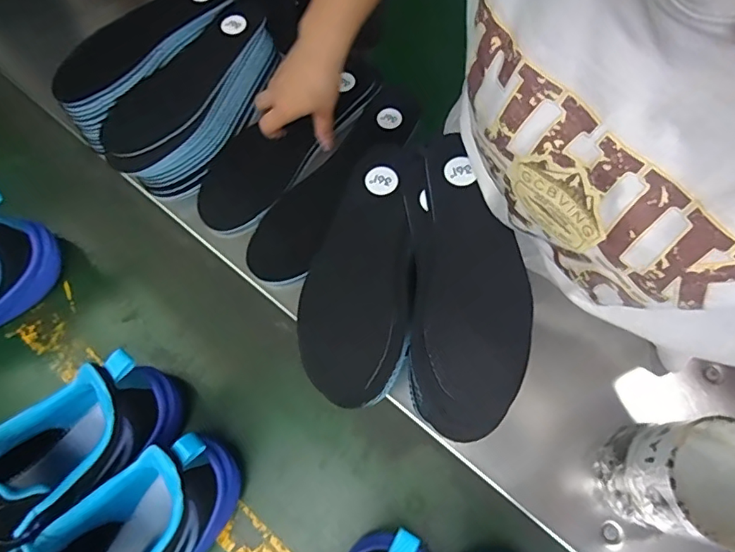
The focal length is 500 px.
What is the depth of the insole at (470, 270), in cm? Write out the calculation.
Edges: (458, 133), (435, 429)
Physical size ≈ 22.7 cm
Size in the image = √((458 - 435)² + (429 - 133)²) = 297 px
Depth = focal length × physical size / size in the image = 500 × 22.7 / 297 = 38.2 cm
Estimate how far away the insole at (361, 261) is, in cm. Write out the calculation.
Edges: (383, 145), (346, 408)
Physical size ≈ 21.2 cm
Size in the image = √((383 - 346)² + (408 - 145)²) = 266 px
Depth = focal length × physical size / size in the image = 500 × 21.2 / 266 = 39.8 cm
